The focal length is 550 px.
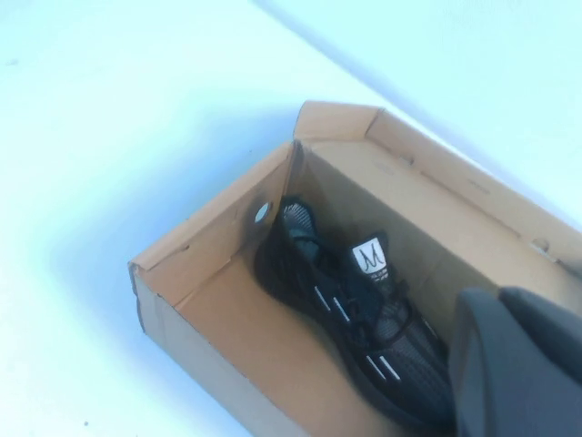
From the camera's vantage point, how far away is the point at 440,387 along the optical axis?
510mm

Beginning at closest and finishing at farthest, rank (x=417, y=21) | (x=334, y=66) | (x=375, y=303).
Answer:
1. (x=375, y=303)
2. (x=417, y=21)
3. (x=334, y=66)

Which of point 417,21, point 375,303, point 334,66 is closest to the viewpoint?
point 375,303

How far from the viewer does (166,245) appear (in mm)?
478

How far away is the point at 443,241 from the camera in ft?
1.705

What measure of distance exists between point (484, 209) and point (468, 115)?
12.9cm

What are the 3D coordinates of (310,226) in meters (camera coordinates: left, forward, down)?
(-0.028, 0.553, 0.001)

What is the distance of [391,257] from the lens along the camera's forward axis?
563mm

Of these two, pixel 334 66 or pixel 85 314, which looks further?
pixel 334 66

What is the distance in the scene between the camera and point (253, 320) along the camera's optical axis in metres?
0.577

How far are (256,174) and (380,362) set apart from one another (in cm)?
21.6

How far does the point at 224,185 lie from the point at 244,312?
184mm

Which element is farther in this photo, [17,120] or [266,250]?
[17,120]

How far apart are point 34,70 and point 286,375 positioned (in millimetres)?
560

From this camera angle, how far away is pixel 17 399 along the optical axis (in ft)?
1.656

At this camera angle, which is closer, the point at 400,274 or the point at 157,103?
the point at 400,274

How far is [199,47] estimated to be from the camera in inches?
33.60

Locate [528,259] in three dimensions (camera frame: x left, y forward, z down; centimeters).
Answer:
(-27.4, 61.6, 3.8)

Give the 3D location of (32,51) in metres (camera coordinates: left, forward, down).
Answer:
(0.364, 0.801, -0.251)

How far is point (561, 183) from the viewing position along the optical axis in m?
0.673

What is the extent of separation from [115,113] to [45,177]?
137 millimetres

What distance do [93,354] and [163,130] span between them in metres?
0.323

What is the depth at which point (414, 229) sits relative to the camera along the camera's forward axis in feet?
1.719
